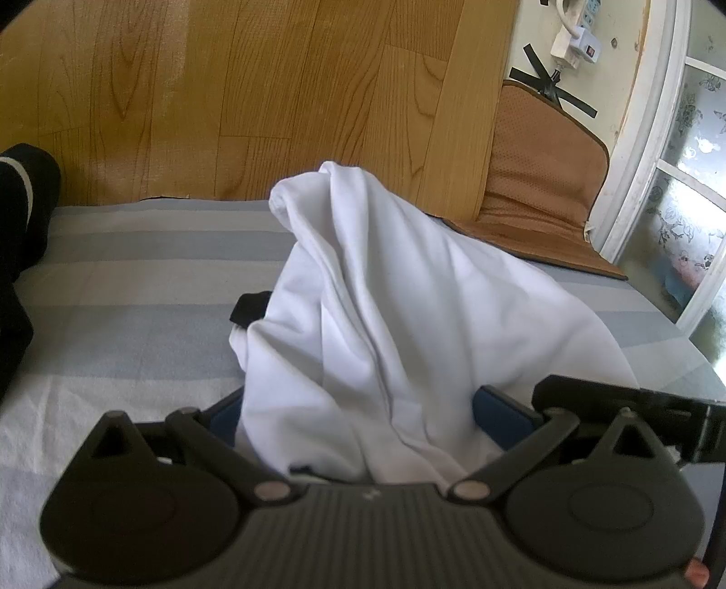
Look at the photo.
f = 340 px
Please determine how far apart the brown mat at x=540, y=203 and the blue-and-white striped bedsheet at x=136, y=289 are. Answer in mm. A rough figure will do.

566 mm.

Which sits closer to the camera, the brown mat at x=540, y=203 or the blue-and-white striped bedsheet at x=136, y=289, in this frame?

The blue-and-white striped bedsheet.

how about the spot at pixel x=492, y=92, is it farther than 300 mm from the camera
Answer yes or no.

Yes.

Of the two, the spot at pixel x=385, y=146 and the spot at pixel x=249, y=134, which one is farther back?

The spot at pixel x=385, y=146.

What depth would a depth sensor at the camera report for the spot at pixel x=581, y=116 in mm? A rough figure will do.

447 mm.

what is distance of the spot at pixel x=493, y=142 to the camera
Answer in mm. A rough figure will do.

423 mm.

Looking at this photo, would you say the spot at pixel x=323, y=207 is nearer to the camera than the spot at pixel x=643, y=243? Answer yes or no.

Yes.

